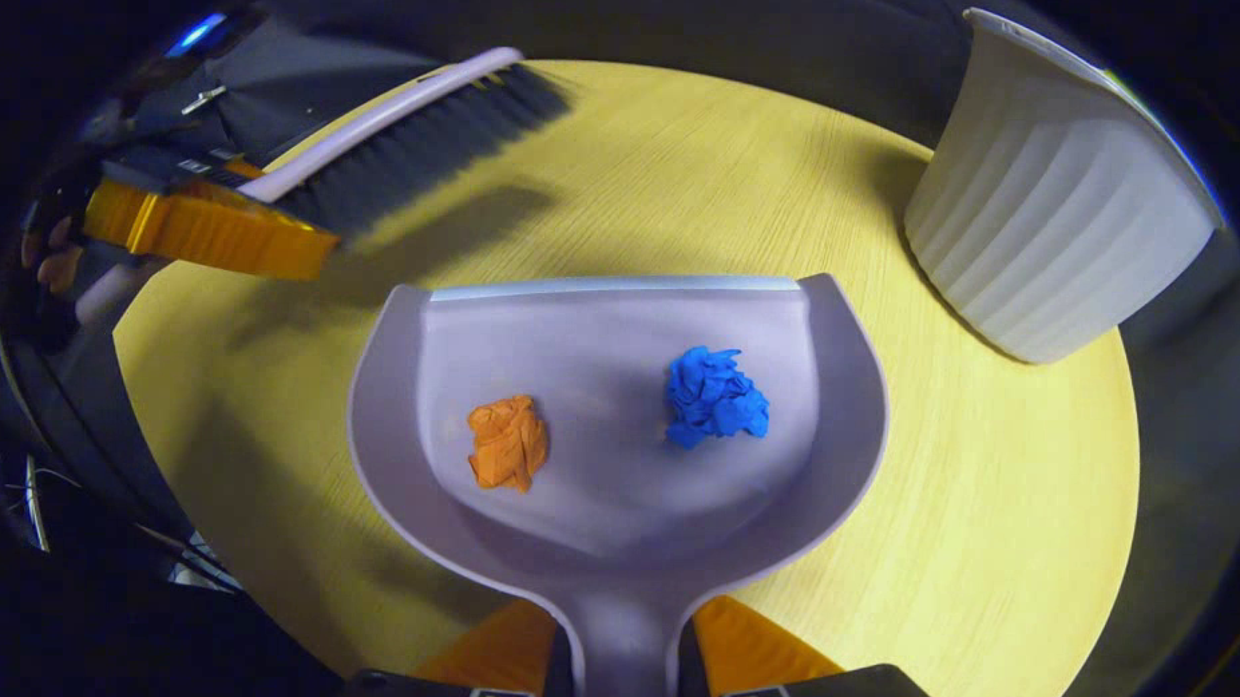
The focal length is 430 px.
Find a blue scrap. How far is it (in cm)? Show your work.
Pixel: (717, 403)
Edges: (665, 398), (763, 394)
Apparent size = sqrt((763 - 665)^2 + (398 - 394)^2) = 98 px
Physical size: about 4.0 cm
Depth = focal length * physical size / apparent size = 430 * 4.0 / 98 = 17.6 cm
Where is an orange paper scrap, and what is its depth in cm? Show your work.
Pixel: (508, 430)
Edges: (474, 445), (545, 442)
Apparent size = sqrt((545 - 474)^2 + (445 - 442)^2) = 71 px
Physical size: about 2.9 cm
Depth = focal length * physical size / apparent size = 430 * 2.9 / 71 = 17.6 cm
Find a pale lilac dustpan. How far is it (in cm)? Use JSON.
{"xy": [652, 523], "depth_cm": 15.8}
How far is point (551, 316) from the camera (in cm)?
18.2
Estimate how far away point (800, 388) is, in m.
0.171
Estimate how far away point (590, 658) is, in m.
0.095
